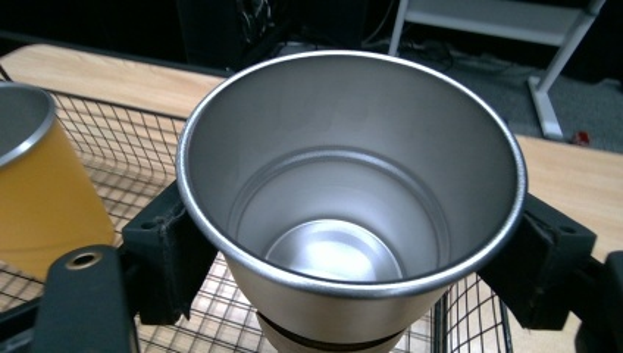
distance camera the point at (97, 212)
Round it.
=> about 22 cm
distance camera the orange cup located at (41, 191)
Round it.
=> about 17 cm
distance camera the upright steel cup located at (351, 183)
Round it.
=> about 12 cm
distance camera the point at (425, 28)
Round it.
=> about 184 cm
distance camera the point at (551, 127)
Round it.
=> about 133 cm
